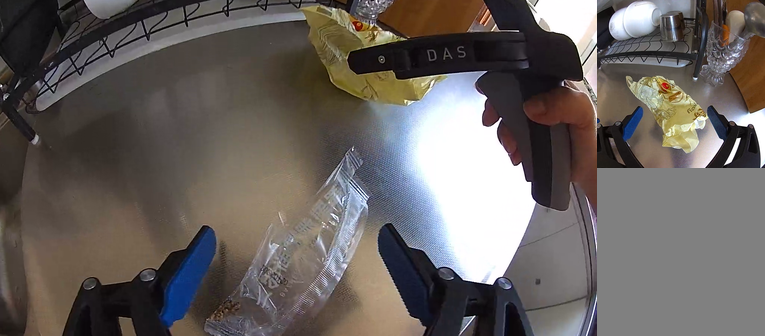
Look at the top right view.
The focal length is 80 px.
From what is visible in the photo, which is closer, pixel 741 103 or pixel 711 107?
pixel 711 107

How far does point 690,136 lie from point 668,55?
12.3 cm

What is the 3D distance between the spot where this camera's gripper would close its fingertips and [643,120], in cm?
7.6

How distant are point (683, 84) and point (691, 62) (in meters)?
0.055

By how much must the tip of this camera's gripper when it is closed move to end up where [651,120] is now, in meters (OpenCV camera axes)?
(-0.047, 0.035, 0.010)

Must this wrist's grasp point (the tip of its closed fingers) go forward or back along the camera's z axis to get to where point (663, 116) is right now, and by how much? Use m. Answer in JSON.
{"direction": "back", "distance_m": 0.028}

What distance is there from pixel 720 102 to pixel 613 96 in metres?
0.272

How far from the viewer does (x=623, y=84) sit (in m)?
0.176

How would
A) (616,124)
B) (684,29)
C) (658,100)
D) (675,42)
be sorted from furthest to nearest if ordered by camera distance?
(684,29)
(675,42)
(658,100)
(616,124)

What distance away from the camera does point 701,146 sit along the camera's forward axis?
11.4cm

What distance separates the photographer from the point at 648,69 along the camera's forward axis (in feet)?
0.655

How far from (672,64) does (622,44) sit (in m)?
0.239

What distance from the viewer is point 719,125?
74mm

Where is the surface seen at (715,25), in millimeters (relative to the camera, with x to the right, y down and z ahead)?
(54, -88, 88)

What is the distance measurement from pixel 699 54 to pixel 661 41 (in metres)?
0.142

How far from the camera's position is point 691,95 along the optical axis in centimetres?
16.7

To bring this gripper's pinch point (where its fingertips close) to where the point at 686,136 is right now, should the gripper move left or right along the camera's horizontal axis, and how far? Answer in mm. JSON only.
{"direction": "right", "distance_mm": 18}

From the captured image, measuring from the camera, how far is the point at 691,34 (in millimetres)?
231

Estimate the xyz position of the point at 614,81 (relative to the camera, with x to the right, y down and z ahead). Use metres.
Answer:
(-0.202, -0.007, 0.181)

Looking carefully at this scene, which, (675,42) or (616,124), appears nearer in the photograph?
(616,124)

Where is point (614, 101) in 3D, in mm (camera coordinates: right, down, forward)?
(-173, 46, 151)

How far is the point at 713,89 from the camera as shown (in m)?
0.175

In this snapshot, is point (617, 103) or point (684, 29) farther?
point (684, 29)

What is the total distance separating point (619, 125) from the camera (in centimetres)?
5.6

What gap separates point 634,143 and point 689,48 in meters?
0.263

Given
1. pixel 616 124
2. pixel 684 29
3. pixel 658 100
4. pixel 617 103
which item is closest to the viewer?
pixel 616 124

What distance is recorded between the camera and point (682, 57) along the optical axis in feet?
0.400
